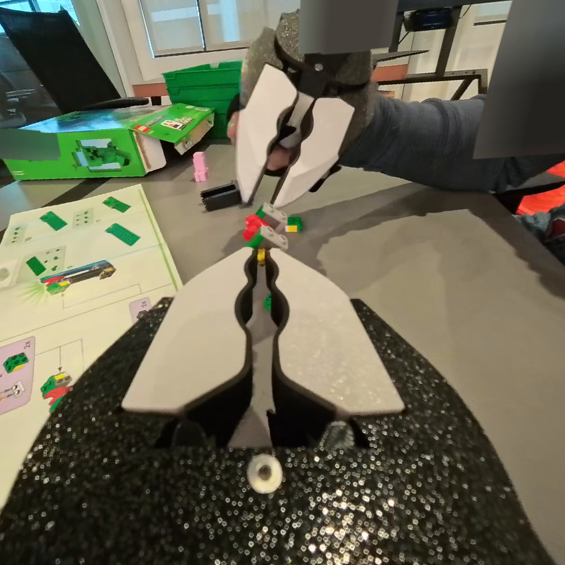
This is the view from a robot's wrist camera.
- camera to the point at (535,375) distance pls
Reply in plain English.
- The point at (535,375) appears at a camera distance of 18.9 cm.
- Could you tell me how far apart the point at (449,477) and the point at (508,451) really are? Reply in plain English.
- The real-world distance between the point at (449,477) and the point at (508,451) is approximately 13.8 cm.
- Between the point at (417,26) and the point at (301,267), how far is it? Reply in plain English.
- As the crow flies, the point at (301,267) to the point at (417,26) is 299.7 cm.
